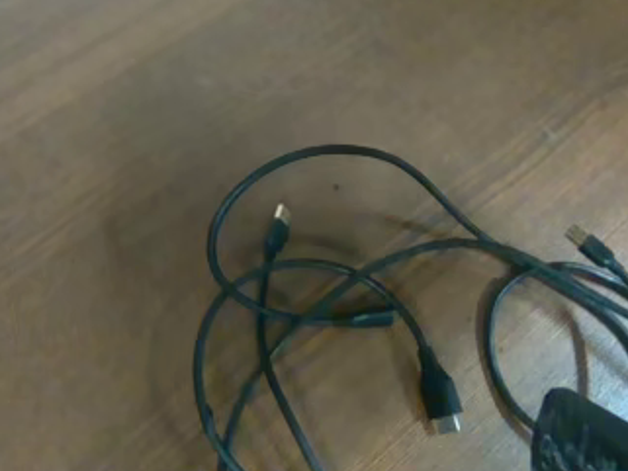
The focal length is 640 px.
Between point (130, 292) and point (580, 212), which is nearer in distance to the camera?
point (130, 292)

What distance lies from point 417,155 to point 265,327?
0.586 feet

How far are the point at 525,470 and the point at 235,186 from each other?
0.262 meters

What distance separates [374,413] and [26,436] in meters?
0.213

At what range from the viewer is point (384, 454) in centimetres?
39.7

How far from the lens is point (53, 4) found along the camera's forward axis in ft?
1.711

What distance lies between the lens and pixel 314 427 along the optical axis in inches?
15.71

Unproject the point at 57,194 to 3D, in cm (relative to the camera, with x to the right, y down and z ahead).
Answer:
(-18.7, -3.0, 44.7)

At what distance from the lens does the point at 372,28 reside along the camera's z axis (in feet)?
1.777

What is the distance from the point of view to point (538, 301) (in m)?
0.450

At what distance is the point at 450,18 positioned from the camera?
0.556 m

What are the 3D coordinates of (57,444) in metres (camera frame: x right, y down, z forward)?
(-0.154, 0.126, 0.378)

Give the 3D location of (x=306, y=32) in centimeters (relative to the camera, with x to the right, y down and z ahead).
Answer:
(-0.7, -17.4, 53.3)

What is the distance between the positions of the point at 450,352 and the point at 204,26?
327 mm

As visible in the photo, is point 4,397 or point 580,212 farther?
point 580,212

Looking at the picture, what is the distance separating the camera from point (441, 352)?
42.8 cm

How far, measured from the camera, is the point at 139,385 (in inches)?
15.65

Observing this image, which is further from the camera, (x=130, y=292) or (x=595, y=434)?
(x=130, y=292)

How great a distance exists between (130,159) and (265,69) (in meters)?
0.135

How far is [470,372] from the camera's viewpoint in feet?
1.391

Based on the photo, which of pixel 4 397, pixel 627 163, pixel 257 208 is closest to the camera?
pixel 4 397

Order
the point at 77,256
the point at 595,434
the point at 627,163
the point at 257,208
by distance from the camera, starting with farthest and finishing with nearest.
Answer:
the point at 627,163 → the point at 257,208 → the point at 77,256 → the point at 595,434

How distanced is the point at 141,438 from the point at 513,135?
1.151ft
